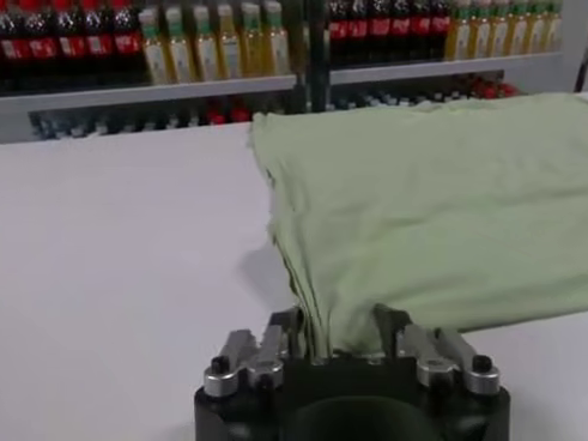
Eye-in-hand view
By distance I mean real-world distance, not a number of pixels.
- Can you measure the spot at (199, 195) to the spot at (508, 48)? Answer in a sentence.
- From the spot at (199, 195) to the spot at (508, 48) it is 1.39 m.
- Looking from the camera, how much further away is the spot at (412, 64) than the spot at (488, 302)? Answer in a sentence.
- The depth of the spot at (412, 64) minus the depth of the spot at (488, 302) comes out to 1.03 m.
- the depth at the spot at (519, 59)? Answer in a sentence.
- The scene depth at the spot at (519, 59) is 1.34 m.
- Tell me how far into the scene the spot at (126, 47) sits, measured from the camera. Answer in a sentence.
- Seen from the camera, the spot at (126, 47) lies at a depth of 1.14 m.
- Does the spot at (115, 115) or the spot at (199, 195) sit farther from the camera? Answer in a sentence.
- When the spot at (115, 115) and the spot at (199, 195) are compared by camera distance, the farther is the spot at (115, 115).
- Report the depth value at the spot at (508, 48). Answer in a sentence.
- The estimated depth of the spot at (508, 48) from the camera is 1.34 m.
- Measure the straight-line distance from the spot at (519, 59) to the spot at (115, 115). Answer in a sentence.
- The Euclidean distance from the spot at (519, 59) to the spot at (115, 115) measures 1.41 m.
